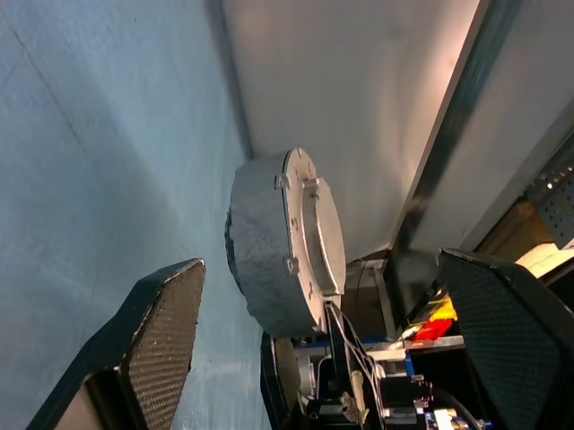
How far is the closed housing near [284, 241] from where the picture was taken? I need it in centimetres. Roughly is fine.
approximately 10 cm
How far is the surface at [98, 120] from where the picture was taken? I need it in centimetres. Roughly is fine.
approximately 17 cm
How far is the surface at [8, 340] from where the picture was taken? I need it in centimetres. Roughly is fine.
approximately 11 cm
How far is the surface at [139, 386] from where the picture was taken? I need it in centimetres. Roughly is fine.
approximately 6 cm
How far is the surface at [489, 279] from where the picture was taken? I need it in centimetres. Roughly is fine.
approximately 8 cm
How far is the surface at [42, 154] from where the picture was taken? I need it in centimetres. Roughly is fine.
approximately 13 cm
